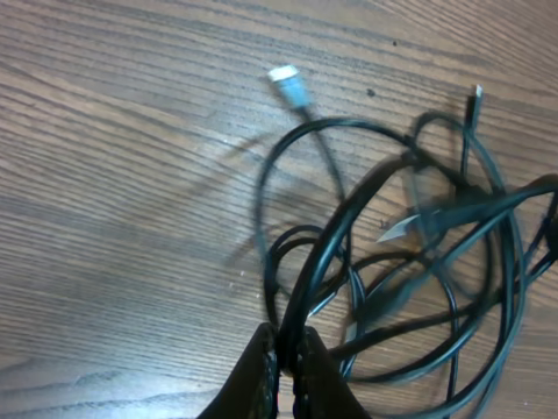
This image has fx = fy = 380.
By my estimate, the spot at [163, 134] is 9.3 inches from the camera.
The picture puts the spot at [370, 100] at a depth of 10.5 inches.
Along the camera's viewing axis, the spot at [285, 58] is 9.8 inches out.
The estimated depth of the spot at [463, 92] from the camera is 11.2 inches.
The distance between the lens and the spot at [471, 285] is 11.9 inches.
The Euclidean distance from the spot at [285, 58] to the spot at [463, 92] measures 5.6 inches.
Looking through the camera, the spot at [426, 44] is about 10.7 inches away.
